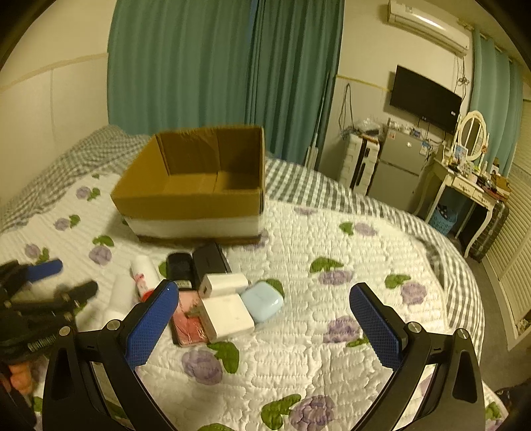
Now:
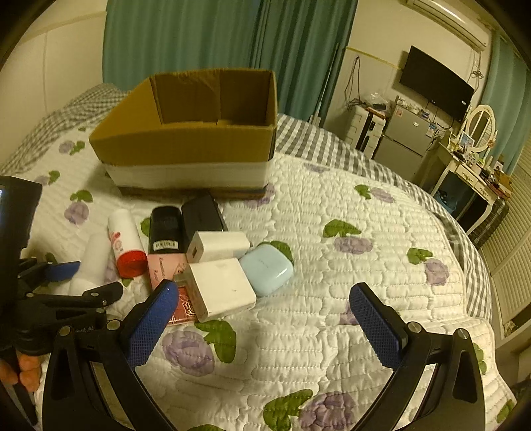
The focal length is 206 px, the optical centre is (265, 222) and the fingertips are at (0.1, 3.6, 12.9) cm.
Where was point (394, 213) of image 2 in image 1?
[375, 245]
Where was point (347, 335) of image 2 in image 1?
[329, 351]
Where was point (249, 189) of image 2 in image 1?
[247, 237]
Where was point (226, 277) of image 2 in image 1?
[231, 309]
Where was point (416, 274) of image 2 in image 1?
[391, 297]
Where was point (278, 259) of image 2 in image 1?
[271, 293]
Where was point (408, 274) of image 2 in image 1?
[384, 297]
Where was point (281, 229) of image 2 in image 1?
[274, 268]
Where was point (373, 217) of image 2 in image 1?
[354, 251]
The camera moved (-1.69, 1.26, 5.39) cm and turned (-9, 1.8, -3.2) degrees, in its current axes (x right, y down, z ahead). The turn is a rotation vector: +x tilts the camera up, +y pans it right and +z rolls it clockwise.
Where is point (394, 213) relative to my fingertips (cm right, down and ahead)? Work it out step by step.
Same point in image 1: (375, 245)
Lens distortion: too large to triangulate
Depth by eye ≈ 25.5 cm
Right of the camera ≈ 18.8 cm
Down from the camera ≈ -1.3 cm
Offset = (right, down, depth) − fingertips = (18.8, -1.3, 25.5) − (0.1, 3.6, 12.9) = (18.7, -4.9, 12.6) cm
Between the fingers? no
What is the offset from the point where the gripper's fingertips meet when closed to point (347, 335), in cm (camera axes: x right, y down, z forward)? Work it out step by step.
Same point in image 1: (329, 351)
Lens distortion: too large to triangulate
Depth by eye ≈ 15.3 cm
Right of the camera ≈ 7.4 cm
Down from the camera ≈ 10.2 cm
Offset = (right, down, depth) − fingertips = (7.4, 10.2, 15.3) − (0.1, 3.6, 12.9) = (7.3, 6.6, 2.4) cm
Between the fingers? no
